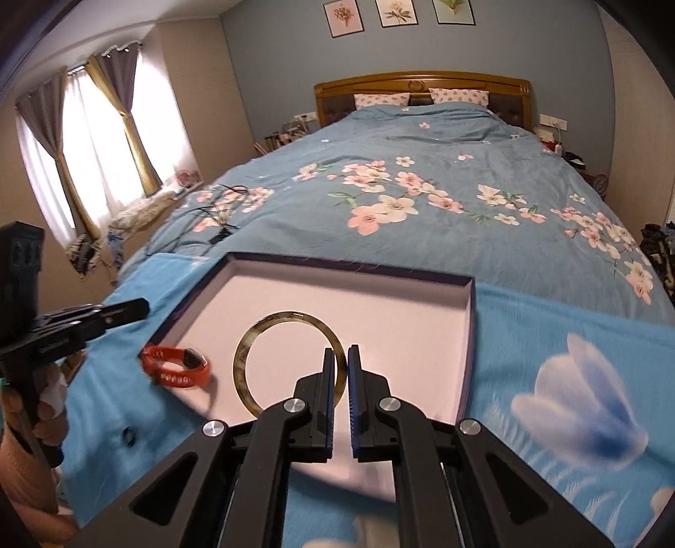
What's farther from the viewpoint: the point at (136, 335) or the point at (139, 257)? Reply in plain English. the point at (139, 257)
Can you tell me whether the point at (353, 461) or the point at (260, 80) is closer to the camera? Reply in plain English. The point at (353, 461) is closest.
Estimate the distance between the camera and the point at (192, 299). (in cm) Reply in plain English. Roughly 28.0 centimeters from the viewpoint.
